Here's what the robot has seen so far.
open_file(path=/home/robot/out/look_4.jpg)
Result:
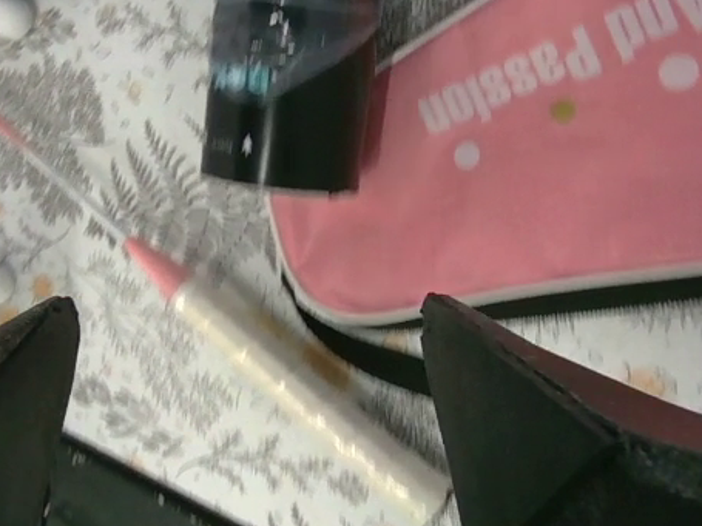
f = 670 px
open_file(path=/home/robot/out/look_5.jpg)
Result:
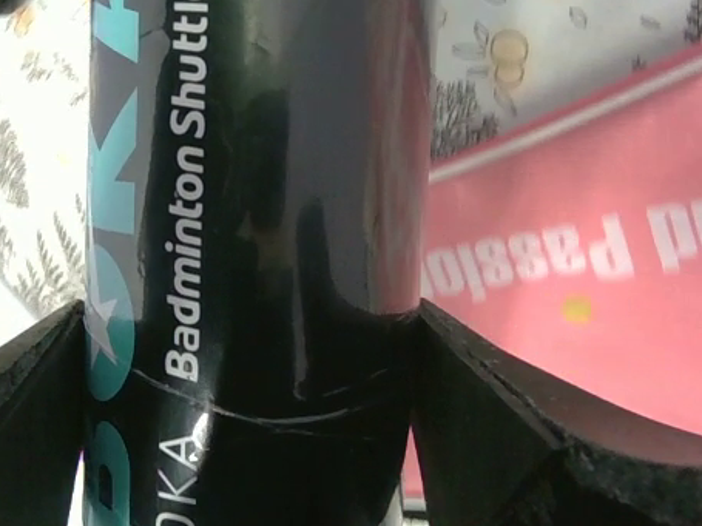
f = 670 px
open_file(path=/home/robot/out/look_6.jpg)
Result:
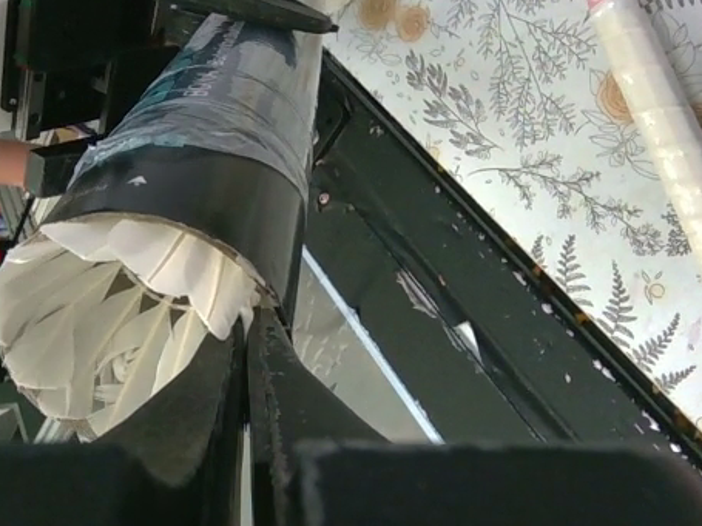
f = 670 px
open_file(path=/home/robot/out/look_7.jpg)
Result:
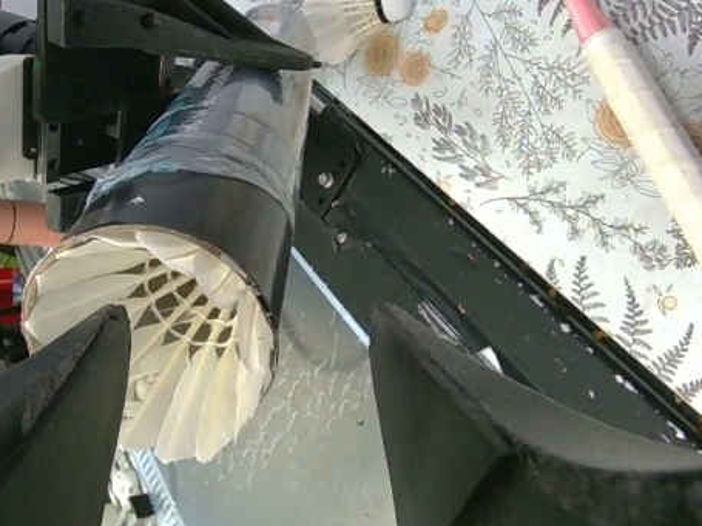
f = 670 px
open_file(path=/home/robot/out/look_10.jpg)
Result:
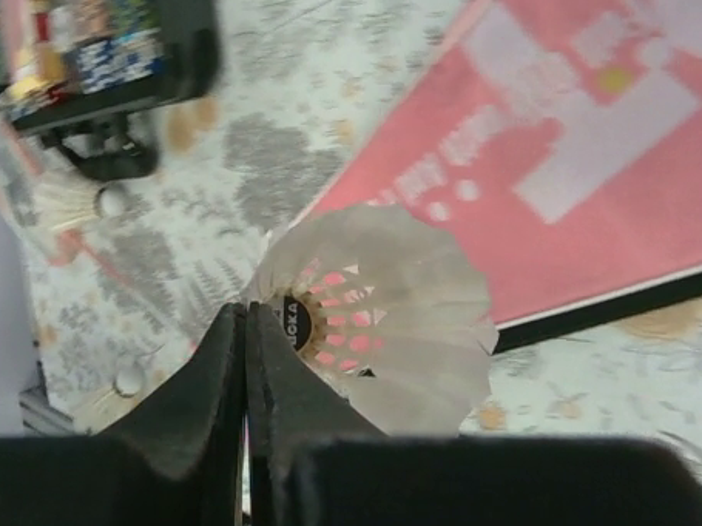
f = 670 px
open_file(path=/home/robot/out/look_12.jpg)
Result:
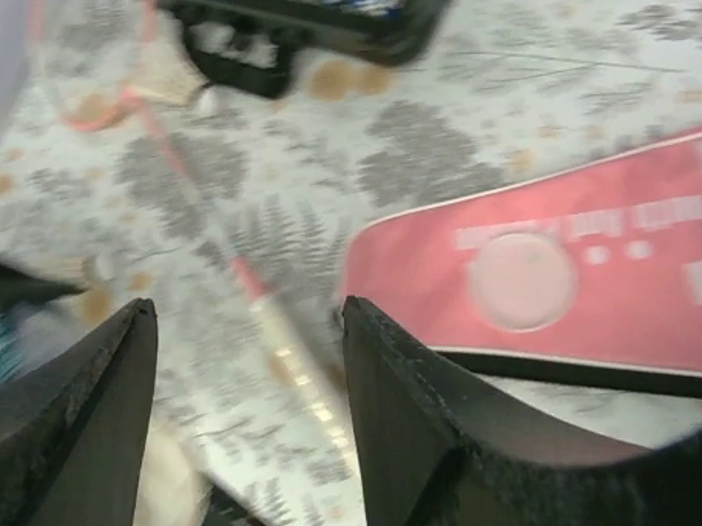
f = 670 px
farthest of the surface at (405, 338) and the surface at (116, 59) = surface at (116, 59)
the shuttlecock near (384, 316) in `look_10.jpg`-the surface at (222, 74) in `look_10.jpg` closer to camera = shuttlecock near (384, 316) in `look_10.jpg`
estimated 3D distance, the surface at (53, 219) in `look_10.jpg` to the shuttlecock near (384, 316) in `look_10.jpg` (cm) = 51.5
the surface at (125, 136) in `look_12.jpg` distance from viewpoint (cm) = 65.0
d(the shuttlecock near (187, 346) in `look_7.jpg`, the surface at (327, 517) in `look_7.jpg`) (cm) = 45.7
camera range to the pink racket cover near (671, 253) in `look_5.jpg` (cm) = 19.0
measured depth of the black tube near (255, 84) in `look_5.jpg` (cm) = 9.8
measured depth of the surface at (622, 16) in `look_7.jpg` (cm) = 43.9
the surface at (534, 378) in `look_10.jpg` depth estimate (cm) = 37.8
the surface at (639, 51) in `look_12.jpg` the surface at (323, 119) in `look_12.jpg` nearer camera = surface at (639, 51) in `look_12.jpg`
